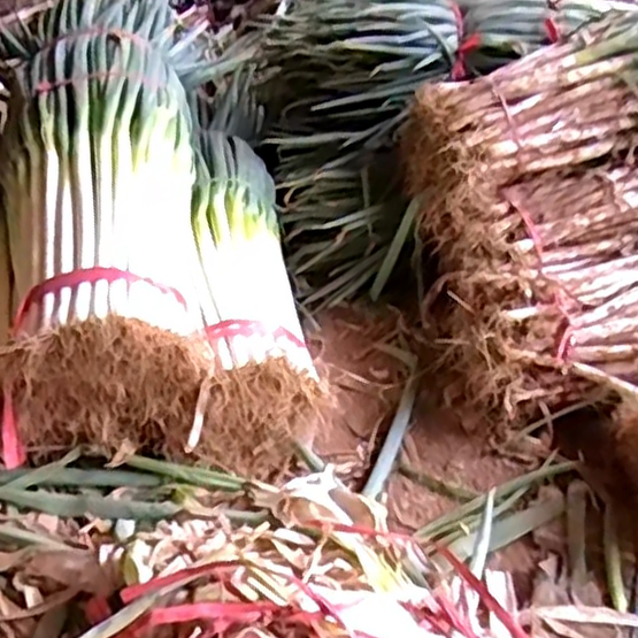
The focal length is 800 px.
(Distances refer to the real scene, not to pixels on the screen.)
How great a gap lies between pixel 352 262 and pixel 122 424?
59.3 cm

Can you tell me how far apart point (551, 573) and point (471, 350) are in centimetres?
32.1

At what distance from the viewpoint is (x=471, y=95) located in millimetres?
1304

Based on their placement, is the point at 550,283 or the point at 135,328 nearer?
the point at 135,328

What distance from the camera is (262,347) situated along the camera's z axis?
3.565 ft

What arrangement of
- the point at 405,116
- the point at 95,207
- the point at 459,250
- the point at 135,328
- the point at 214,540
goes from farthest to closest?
the point at 405,116 → the point at 459,250 → the point at 95,207 → the point at 135,328 → the point at 214,540

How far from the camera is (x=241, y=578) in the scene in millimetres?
772

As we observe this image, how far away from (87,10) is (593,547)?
3.873ft

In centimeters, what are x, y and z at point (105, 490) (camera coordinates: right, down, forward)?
(-28.6, 22.9, 106.7)

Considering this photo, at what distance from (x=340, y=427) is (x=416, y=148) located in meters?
0.512

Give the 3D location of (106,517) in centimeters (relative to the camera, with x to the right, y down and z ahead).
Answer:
(-26.9, 25.1, 101.0)

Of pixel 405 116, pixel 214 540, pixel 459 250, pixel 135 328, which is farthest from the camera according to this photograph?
pixel 405 116

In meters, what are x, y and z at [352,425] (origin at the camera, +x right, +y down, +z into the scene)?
(0.049, 0.157, 1.175)

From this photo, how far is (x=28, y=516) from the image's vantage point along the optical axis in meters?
1.018

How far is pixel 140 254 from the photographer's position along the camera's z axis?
1075 mm

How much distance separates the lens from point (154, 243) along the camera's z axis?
43.77 inches

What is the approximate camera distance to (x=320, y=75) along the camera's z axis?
147.8cm

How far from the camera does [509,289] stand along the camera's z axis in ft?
3.859

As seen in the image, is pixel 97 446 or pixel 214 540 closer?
pixel 214 540

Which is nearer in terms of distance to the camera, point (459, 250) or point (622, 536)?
point (622, 536)

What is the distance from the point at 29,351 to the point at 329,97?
32.02 inches

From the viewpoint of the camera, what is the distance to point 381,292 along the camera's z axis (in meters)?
1.401

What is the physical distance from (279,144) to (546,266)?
538 millimetres
